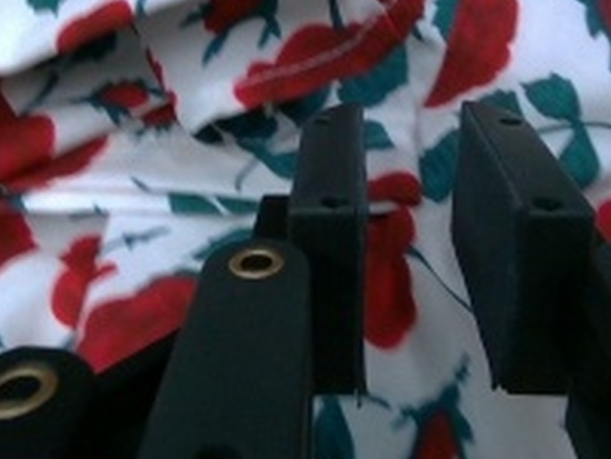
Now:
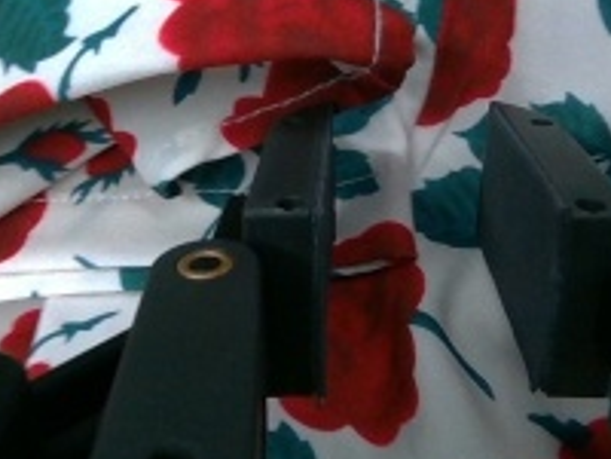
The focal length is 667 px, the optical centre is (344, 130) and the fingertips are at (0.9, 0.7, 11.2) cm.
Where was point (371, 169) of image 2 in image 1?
[388, 134]
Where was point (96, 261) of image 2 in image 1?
[149, 183]
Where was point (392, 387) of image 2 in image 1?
[394, 304]
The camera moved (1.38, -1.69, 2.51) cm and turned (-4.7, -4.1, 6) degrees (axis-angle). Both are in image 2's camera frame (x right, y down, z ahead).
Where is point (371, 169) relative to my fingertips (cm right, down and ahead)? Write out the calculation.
Match in image 1: (388, 134)
Lens distortion: small
Corrected for the turn = (388, 134) rotated by (4.7, 4.1, -6) degrees = (434, 72)
Shift in y = 72 - 169 = -97 px
Pixels from centre = 72 - 130 = -58 px
Depth = (focal length * move down - pixels from centre * move ahead) / shift = (667 * (-1.69) - (-58) * 2.51) / (-97) = (-1127.23 - (-145.58)) / (-97) = -981.65 / (-97) = 10.1 cm
Right of the camera = (x - centre x) * depth / focal length = (371 - 344) * 10.1 / 667 = 0.4 cm
Down from the camera = (y - centre y) * depth / focal length = (169 - 130) * 10.1 / 667 = 0.6 cm
Offset = (right, down, depth) - fingertips = (0.4, 0.6, 10.1) - (0.9, 0.7, 11.2) = (-0.5, -0.1, -1.1) cm
Between the fingers? yes
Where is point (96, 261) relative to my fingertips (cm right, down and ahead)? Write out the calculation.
Match in image 1: (149, 183)
Lens distortion: small
Corrected for the turn = (149, 183) rotated by (4.7, 4.1, -6) degrees = (204, 145)
Shift in y = 145 - 261 = -116 px
Pixels from centre = 145 - 130 = 15 px
Depth = (focal length * move down - pixels from centre * move ahead) / shift = (667 * (-1.69) - 15 * 2.51) / (-116) = (-1127.23 - 37.65) / (-116) = -1164.88 / (-116) = 10.0 cm
Right of the camera = (x - centre x) * depth / focal length = (96 - 344) * 10.0 / 667 = -3.7 cm
Down from the camera = (y - centre y) * depth / focal length = (261 - 130) * 10.0 / 667 = 2.0 cm
Offset = (right, down, depth) - fingertips = (-3.7, 2.0, 10.0) - (0.9, 0.7, 11.2) = (-4.6, 1.3, -1.2) cm
Between the fingers? maybe
